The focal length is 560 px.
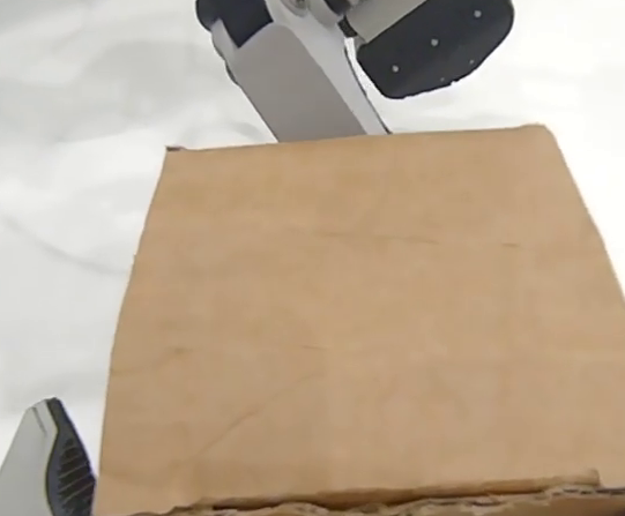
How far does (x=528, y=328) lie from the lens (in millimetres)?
83

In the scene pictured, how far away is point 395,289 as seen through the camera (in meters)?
0.092

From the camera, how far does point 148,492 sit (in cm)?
7.2

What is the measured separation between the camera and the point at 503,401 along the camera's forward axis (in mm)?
75

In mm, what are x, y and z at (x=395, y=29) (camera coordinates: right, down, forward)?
(29, -83, 220)

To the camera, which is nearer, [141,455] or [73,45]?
[141,455]

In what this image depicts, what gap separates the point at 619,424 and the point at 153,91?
0.898ft

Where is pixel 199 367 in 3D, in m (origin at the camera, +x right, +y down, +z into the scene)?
(-0.018, 0.017, 0.086)

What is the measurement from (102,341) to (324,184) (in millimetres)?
123

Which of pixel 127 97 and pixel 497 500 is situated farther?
pixel 127 97

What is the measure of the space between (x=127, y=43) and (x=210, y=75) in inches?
2.40

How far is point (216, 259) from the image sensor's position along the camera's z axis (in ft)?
0.337

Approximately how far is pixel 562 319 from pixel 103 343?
164 mm

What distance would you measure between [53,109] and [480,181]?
0.820 ft

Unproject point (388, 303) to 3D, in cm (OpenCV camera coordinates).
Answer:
(1.1, 0.7, 9.0)

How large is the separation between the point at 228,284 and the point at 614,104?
0.743ft

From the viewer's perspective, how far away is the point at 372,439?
0.241 ft

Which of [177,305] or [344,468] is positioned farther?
[177,305]

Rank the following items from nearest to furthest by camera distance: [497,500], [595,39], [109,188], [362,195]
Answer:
[497,500], [362,195], [109,188], [595,39]

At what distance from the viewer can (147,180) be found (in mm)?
252

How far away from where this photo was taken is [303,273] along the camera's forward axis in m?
0.098

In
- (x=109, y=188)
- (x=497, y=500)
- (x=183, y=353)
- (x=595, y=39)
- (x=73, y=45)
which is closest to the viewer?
(x=497, y=500)

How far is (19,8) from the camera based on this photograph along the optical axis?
0.368 m
